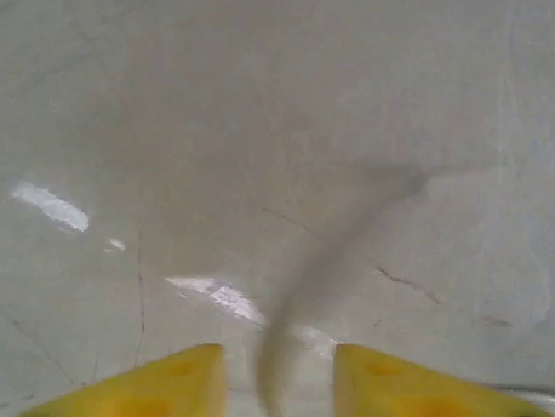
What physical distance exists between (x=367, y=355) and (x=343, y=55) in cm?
5.7

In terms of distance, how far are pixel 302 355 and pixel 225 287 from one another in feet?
0.096

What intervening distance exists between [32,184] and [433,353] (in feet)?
0.355

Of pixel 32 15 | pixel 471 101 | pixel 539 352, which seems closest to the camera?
pixel 32 15

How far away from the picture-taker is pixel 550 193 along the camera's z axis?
0.116m

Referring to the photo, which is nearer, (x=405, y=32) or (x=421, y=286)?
(x=405, y=32)

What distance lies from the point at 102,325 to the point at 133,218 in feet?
0.094

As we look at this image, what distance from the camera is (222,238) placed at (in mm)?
107

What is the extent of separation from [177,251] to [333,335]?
0.152 feet

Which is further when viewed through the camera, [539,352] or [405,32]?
[539,352]

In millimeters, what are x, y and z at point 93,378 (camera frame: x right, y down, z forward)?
(-45, 41, 117)

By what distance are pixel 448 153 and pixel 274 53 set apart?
0.046m

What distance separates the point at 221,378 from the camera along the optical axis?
89 mm

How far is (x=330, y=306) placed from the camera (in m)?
0.119

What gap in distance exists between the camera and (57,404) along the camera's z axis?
0.068 meters

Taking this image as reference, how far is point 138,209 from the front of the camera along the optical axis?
0.330 feet

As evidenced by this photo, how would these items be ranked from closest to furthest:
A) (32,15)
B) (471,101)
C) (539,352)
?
1. (32,15)
2. (471,101)
3. (539,352)

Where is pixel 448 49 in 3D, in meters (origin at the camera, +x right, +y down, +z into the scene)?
(0.035, -0.033, 0.097)

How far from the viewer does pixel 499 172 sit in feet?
0.365

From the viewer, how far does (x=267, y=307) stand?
0.382 ft

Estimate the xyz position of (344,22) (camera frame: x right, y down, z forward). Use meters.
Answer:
(0.013, -0.036, 0.091)

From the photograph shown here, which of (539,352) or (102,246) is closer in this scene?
(102,246)

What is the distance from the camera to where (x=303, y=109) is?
97 mm
